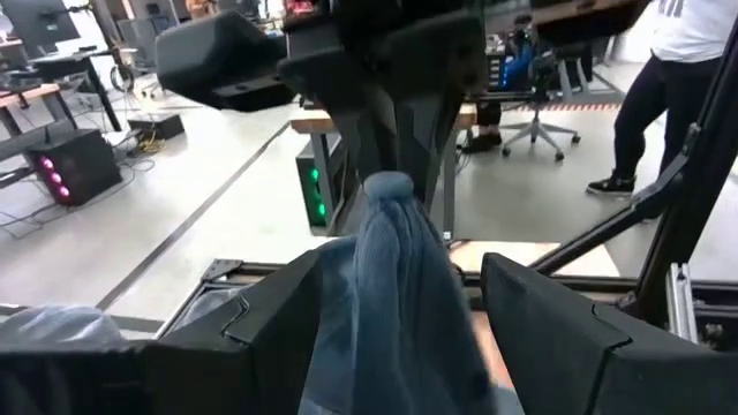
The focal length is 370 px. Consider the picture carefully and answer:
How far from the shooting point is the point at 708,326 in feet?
1.80

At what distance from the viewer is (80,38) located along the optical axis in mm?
3433

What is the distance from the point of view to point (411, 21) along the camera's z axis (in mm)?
144

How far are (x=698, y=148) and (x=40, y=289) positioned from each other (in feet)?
9.28

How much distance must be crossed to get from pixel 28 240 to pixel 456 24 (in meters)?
3.38

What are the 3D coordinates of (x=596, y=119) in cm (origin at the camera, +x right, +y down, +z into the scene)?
(212.5, -86.3, 349.2)

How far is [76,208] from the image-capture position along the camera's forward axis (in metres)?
2.87

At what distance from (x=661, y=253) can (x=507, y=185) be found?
219.4cm

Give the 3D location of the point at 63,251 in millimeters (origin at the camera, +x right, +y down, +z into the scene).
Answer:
(-1974, 264, 2370)

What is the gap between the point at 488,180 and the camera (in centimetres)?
269.0

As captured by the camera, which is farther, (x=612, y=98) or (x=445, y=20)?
(x=612, y=98)

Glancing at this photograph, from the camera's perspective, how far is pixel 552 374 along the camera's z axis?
7.1 cm

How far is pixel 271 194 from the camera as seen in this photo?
2.77 meters

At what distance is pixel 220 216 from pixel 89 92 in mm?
2228

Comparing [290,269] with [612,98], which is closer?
[290,269]

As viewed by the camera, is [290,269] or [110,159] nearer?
[290,269]

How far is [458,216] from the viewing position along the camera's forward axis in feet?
7.71
